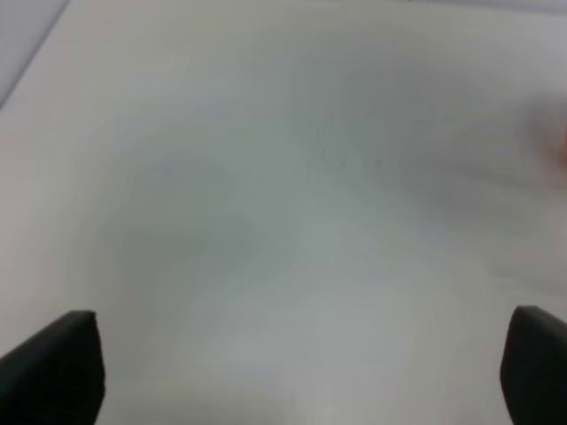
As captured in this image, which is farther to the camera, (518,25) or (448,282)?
(518,25)

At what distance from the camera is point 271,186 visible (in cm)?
50.2

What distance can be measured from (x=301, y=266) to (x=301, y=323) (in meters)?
0.051

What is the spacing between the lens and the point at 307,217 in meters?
0.486

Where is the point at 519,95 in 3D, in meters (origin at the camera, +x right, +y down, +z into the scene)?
(0.251, -0.131, 0.590)

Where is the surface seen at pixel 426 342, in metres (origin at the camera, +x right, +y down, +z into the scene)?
(0.108, 0.099, 0.423)

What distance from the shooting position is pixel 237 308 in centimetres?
43.5

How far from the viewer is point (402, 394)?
0.395 metres

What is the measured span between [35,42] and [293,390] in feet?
1.585

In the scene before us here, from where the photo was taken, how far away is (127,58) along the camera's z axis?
59.0cm

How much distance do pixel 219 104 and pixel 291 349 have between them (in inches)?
10.57

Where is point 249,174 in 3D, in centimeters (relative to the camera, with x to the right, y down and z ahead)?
(-3.7, -3.9, 50.7)

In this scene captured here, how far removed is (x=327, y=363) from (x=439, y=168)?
0.229 meters

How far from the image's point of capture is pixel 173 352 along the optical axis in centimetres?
41.3

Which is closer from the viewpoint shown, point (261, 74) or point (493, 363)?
point (493, 363)

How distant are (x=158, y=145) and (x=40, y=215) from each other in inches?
4.81

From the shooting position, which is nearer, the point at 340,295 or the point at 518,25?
the point at 340,295

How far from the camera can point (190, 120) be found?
539 mm

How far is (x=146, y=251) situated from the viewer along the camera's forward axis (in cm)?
45.8

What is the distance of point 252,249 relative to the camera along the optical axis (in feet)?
1.528

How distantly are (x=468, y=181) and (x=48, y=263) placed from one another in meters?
0.384
